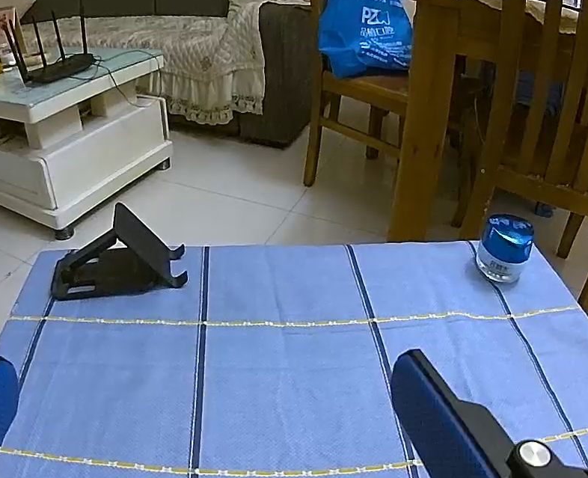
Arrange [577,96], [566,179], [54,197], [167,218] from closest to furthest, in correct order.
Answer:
[577,96] < [566,179] < [54,197] < [167,218]

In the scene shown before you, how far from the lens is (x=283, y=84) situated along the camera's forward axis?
1.664m

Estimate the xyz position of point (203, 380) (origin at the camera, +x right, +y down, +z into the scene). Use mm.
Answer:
(-73, 119, 368)

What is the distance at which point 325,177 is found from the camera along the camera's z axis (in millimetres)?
1635

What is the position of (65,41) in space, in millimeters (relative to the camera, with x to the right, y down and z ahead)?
(-1118, -1014, 1959)

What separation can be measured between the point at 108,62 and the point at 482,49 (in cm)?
112.4

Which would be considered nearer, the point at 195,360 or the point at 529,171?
the point at 195,360

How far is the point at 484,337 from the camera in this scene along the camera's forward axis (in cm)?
42.7

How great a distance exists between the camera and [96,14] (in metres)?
2.408

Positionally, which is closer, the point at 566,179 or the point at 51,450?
the point at 51,450

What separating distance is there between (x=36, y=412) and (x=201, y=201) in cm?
119.6

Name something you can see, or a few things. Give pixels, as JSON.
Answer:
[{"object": "stand", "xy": [117, 256]}]

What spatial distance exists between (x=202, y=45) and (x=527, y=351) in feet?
5.404

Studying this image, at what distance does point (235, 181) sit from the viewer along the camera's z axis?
5.243 ft

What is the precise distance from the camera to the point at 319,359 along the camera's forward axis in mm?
397

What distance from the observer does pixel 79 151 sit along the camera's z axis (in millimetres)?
1263

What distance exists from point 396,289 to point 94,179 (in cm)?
116.4

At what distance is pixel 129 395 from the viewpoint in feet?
1.139
